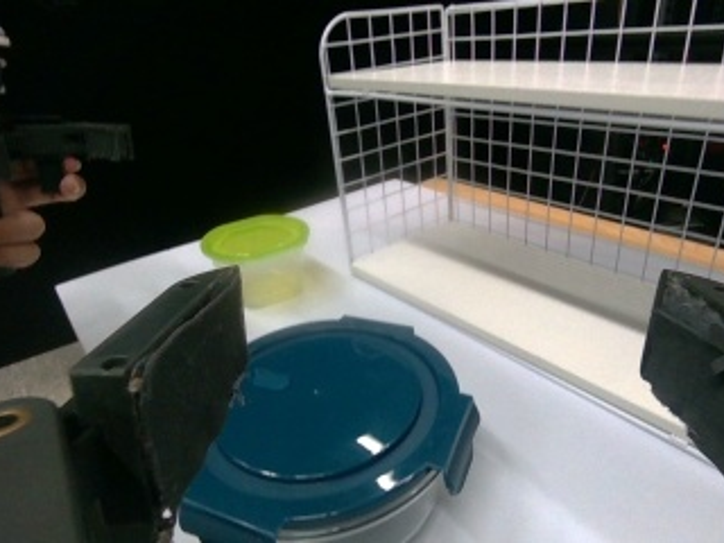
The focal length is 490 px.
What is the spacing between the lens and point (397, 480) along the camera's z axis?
0.206m

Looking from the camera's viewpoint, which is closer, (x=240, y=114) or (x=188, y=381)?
(x=188, y=381)

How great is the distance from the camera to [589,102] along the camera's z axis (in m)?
0.256

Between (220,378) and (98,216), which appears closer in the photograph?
(220,378)

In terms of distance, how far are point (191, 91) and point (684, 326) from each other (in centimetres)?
125.2

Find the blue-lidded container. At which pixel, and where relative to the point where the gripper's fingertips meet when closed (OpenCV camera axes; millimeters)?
[329, 426], offset (-32, 65, 124)

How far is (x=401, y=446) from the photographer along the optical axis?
0.221 meters

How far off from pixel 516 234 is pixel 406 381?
1.134 feet

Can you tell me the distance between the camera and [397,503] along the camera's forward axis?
0.205 m

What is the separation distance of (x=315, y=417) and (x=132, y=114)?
3.523 feet

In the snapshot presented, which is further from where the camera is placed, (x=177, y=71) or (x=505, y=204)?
(x=177, y=71)

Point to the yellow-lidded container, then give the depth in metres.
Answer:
[256, 259], 0.449 metres

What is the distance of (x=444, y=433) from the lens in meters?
0.227

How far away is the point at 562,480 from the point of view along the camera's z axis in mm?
270

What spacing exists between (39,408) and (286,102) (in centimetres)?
133.3

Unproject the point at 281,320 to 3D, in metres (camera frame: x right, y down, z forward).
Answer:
(-0.073, 0.045, 0.461)

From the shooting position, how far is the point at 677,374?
0.081m

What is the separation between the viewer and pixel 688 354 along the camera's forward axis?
78 mm

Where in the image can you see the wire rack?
(392, 125)

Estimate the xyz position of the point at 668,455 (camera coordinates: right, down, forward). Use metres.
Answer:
(0.180, 0.108, 0.275)
